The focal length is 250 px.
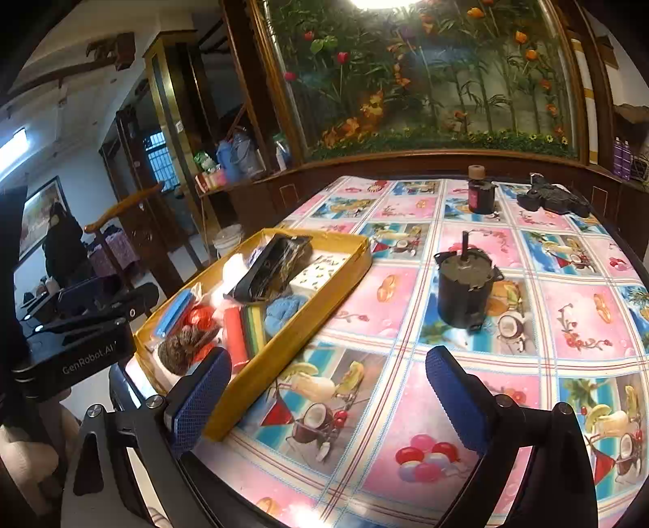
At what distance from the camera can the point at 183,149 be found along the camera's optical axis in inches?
71.28

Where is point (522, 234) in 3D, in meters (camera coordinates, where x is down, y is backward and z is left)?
(-0.082, -0.348, -0.349)

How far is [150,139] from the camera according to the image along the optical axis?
2.778 meters

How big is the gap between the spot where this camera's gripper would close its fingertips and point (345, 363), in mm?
131

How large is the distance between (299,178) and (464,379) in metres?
1.703

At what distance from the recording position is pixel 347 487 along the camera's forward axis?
0.144 m

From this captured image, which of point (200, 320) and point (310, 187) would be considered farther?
point (310, 187)

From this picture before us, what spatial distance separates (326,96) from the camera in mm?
1246

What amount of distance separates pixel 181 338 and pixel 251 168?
171.3 cm

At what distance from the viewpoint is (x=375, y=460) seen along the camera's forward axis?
0.524 ft

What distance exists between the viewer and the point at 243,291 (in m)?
0.297

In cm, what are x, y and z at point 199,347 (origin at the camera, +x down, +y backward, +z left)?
(7.8, -25.7, 15.1)

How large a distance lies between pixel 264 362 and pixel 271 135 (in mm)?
1771

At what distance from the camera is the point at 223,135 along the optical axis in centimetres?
189.3

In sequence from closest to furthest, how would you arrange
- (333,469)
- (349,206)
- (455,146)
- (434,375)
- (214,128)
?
(434,375) → (333,469) → (349,206) → (455,146) → (214,128)

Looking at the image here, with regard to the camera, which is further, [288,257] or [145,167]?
[145,167]

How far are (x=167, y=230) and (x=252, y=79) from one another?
9.040 ft

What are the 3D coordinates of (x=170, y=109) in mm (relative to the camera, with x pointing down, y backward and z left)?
(-1578, -1570, 1467)

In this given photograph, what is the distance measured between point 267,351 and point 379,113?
1.421 m

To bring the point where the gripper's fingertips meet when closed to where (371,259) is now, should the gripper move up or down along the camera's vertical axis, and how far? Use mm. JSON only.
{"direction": "up", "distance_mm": 67}

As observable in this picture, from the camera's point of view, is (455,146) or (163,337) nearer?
(163,337)

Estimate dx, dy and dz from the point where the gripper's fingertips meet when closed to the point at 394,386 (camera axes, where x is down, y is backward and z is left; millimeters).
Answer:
(63, -84, -60)

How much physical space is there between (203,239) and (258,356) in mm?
2455

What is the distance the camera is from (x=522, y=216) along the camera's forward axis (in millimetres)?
394

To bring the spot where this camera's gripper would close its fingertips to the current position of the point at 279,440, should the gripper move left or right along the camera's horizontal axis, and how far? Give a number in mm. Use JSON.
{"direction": "left", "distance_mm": 46}

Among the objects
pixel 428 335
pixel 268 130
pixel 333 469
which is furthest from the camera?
pixel 268 130

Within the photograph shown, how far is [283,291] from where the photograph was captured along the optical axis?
1.080 feet
